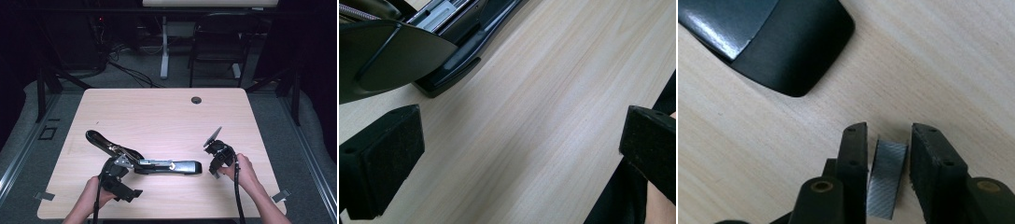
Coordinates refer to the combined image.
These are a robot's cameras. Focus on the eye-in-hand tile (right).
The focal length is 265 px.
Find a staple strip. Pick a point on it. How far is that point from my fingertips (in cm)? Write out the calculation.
Where the fingertips would meet: pixel (886, 149), depth ≈ 11.2 cm
Staple strip: pixel (886, 179), depth ≈ 9.6 cm
Ahead = object depth − fingertip depth = 9.6 − 11.2 = -1.6 cm
Right of the fingertips ≈ -0.1 cm
Down from the fingertips ≈ 1.0 cm
Straight-line distance = √(ahead² + right² + down²) = √((-1.6)² + (-0.1)² + 1.0²) = 1.9 cm
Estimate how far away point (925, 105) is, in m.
0.110
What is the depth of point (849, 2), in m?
0.105
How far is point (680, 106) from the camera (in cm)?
12.3
